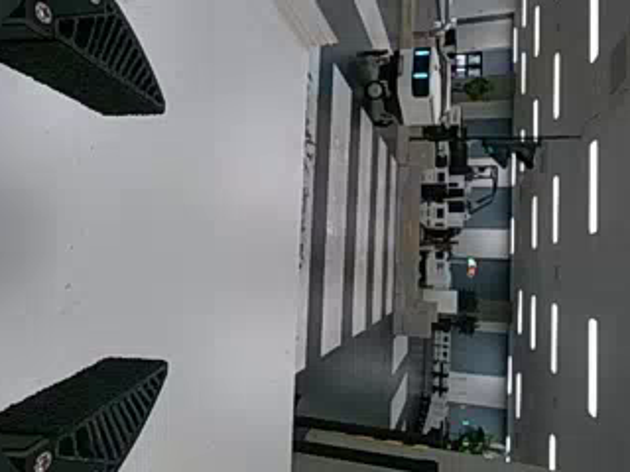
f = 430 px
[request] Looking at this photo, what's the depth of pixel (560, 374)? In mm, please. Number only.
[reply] 7183
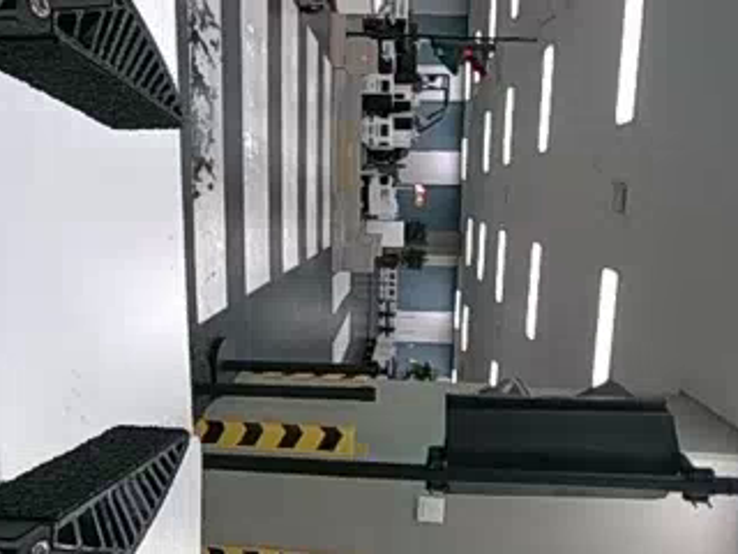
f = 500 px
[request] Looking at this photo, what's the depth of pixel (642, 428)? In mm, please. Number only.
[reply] 1552
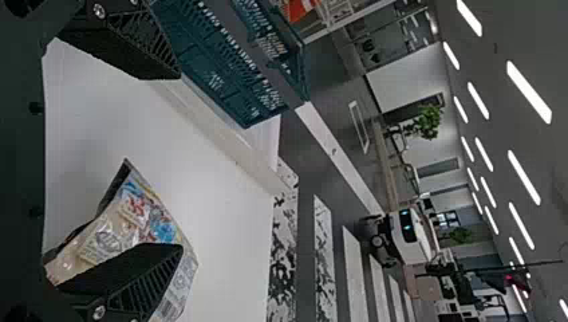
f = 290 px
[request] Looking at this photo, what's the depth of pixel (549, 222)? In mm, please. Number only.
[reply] 5257
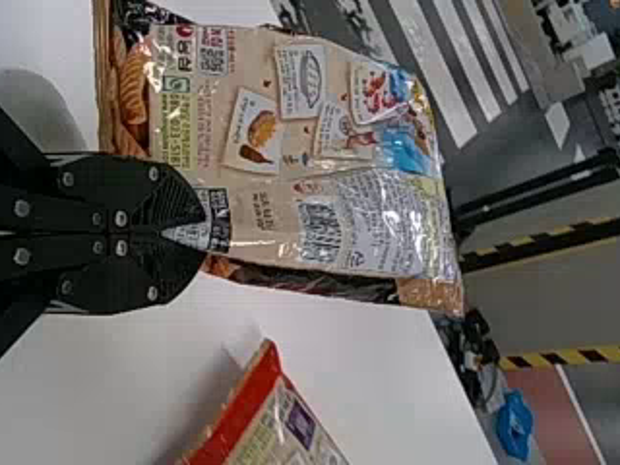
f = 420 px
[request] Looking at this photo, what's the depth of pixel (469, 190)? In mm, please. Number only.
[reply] 2824
